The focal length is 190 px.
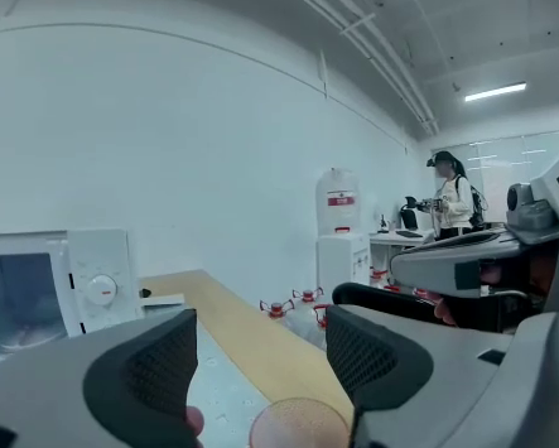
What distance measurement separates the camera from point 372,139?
2236 millimetres

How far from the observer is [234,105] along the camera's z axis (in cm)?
101.8

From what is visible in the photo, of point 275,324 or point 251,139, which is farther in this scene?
point 251,139

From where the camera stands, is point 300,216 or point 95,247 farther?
point 300,216

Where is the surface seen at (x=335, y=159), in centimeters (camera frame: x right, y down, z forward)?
(50.7, -57.7, 165.1)

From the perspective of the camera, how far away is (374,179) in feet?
7.110

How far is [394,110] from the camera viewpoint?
3.047 m

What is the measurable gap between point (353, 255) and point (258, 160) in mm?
877

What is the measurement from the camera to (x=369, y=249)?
139.0cm

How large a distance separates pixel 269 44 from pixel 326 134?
2.977ft

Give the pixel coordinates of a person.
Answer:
(449, 198)

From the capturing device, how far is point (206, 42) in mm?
874

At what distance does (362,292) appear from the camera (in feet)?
1.865

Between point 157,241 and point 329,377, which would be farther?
point 157,241

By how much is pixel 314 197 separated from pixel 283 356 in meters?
1.254

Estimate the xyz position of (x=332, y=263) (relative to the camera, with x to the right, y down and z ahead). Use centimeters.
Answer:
(37.7, 27.7, 133.1)

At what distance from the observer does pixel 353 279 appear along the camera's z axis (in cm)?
124.9

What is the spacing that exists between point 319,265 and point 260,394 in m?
1.242

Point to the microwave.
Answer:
(29, 292)
